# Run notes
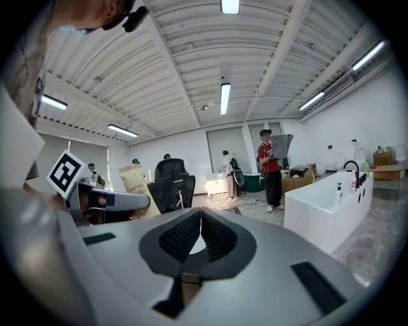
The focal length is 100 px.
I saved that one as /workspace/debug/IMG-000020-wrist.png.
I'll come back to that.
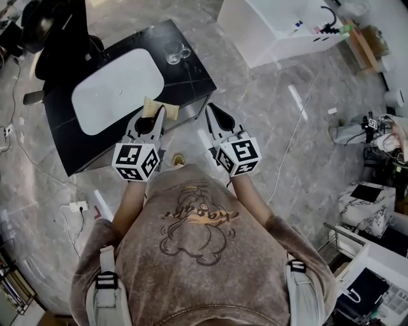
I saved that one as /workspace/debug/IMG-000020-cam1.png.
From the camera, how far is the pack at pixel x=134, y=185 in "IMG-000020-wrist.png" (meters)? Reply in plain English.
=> About 0.17m from the camera.
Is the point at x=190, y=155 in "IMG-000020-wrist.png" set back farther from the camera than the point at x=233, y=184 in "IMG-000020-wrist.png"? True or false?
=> true
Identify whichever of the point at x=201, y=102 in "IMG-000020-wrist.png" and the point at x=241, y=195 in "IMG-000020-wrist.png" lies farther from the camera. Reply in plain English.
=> The point at x=241, y=195 in "IMG-000020-wrist.png" is deeper.
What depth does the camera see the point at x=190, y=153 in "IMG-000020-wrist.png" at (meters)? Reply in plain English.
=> Roughly 3.86m from the viewpoint.
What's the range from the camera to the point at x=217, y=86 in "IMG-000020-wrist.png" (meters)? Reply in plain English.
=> Looks like 1.94m.
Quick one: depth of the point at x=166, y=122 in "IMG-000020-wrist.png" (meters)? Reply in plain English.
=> 3.28m, roughly.
